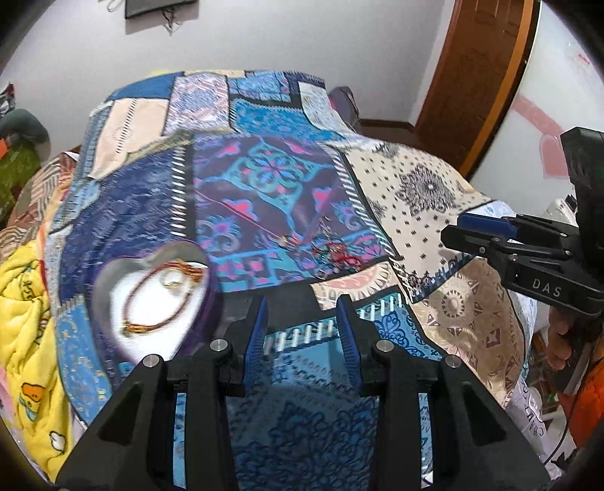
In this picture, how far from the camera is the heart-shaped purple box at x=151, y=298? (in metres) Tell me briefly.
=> The distance from the camera to the heart-shaped purple box at x=151, y=298 is 0.133 m.
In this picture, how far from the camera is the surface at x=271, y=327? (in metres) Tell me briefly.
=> The distance from the camera to the surface at x=271, y=327 is 0.160 m.
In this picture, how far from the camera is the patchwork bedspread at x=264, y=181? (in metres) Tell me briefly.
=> The distance from the camera to the patchwork bedspread at x=264, y=181 is 0.247 m.
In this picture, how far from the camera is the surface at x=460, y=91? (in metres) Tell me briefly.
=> The distance from the camera to the surface at x=460, y=91 is 1.213 m.
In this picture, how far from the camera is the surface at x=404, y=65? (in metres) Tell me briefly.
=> The distance from the camera to the surface at x=404, y=65 is 1.354 m.
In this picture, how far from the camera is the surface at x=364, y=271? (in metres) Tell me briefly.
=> The distance from the camera to the surface at x=364, y=271 is 0.210 m.
